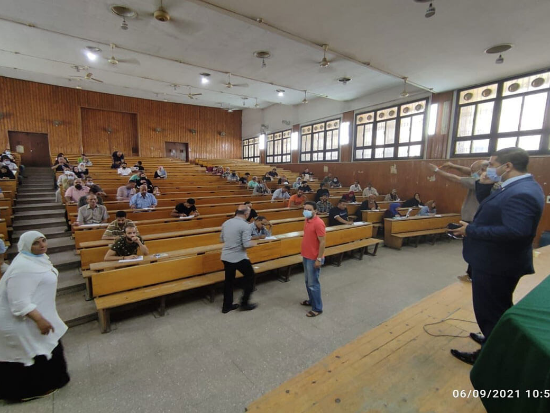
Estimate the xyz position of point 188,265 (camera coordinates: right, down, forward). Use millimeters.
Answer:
(-1205, 818, 3596)

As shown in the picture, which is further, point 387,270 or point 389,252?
point 389,252

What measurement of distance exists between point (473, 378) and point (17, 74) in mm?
17261

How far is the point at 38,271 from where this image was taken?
186cm

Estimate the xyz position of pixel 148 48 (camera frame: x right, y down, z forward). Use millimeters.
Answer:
(-3383, -4208, 6867)

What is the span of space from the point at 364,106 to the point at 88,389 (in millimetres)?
11937

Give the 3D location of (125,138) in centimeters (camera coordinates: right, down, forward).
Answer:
(-872, -396, 1498)

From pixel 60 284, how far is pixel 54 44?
7438 millimetres

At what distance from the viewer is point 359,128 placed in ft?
38.1

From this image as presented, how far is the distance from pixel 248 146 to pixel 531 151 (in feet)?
47.4

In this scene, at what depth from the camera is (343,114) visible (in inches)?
473

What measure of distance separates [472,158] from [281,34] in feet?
22.8

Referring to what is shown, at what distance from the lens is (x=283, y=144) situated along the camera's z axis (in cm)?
1574

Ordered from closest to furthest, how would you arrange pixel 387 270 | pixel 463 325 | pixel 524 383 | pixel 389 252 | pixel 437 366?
pixel 524 383
pixel 437 366
pixel 463 325
pixel 387 270
pixel 389 252

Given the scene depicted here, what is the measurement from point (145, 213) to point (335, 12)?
214 inches

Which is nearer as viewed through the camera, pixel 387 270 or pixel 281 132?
pixel 387 270

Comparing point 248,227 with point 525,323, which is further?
point 248,227

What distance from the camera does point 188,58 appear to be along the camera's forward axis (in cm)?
747

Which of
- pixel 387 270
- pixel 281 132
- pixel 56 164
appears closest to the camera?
pixel 387 270

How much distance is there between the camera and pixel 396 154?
1037 centimetres

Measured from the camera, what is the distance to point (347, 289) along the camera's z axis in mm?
4117

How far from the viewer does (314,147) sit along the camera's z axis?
13814 millimetres

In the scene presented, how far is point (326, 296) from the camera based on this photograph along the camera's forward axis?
387 centimetres
